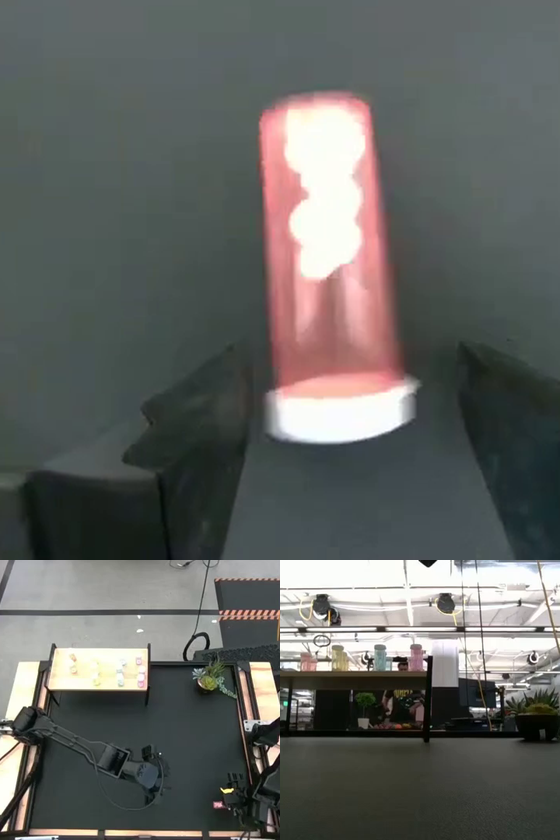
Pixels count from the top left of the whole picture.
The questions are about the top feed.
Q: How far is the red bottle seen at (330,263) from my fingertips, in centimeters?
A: approx. 2.2 cm
